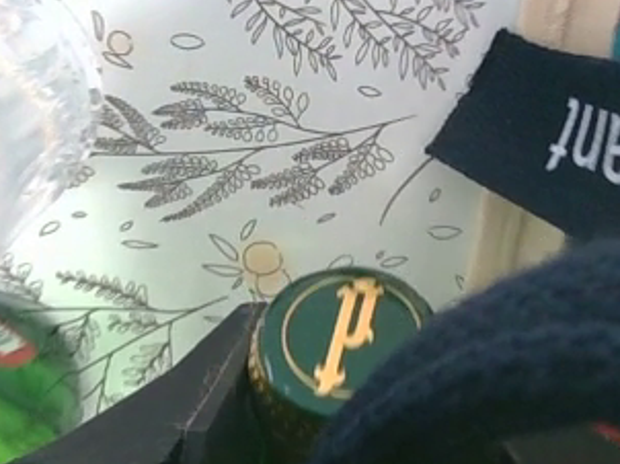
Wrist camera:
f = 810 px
The real-world distance between the spot at pixel (532,222) and the spot at pixel (210,46) is approximately 10 centimeters.
The camera is separated from the spot at pixel (317,101) by 21 centimeters.
The camera sees the spot at pixel (563,200) at a depth of 15 centimeters.
The range from the camera to the spot at pixel (532,222) is 21 centimeters.
Relative to the camera, the spot at pixel (547,23) sits at a depth of 20 centimeters.
Relative to the camera, the spot at pixel (210,46) sits at a depth of 20 centimeters.
The spot at pixel (122,138) has a depth from the camera of 21 centimeters.
